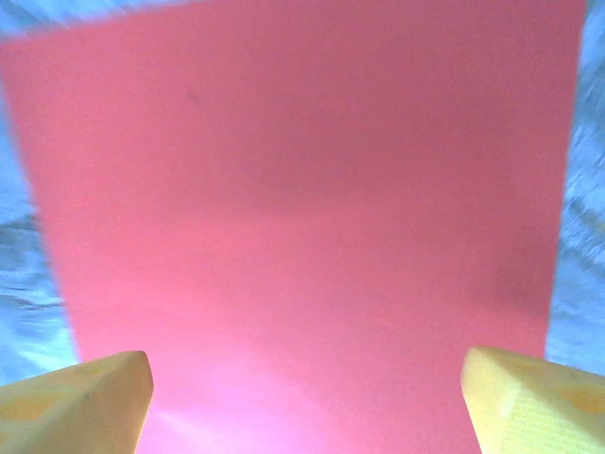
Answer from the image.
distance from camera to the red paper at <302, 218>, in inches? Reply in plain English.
In camera coordinates, the red paper at <302, 218> has a depth of 4.8 inches.
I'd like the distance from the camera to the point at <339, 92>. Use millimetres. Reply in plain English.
Along the camera's viewing axis, the point at <339, 92> is 107 millimetres out.
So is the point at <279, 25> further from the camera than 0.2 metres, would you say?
no
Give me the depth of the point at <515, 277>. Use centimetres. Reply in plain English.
In camera coordinates, the point at <515, 277> has a depth of 10.6 centimetres.
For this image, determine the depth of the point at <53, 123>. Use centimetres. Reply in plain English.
The range from the camera to the point at <53, 123> is 14.4 centimetres.
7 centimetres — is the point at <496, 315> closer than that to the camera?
no
